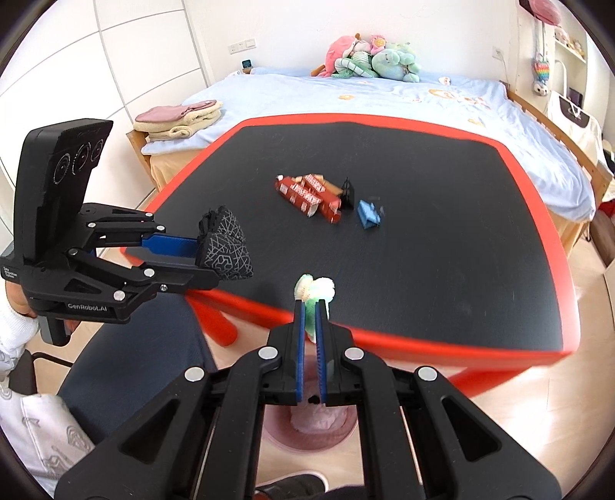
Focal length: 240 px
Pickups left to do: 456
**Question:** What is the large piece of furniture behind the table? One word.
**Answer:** Bed

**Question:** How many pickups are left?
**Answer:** There are 456 pickups left to do.

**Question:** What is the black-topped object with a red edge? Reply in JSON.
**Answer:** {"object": "table"}

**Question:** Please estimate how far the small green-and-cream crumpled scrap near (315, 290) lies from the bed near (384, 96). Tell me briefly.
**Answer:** Best guess: 984 mm.

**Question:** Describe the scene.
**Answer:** A black table with a red edge stands in a bedroom, with a few small wrappers on top. Behind it is a bed with pale blue bedding, plush toys and folded cloth. Black gripper parts are in the foreground, and another hand-held gripper is at the left.

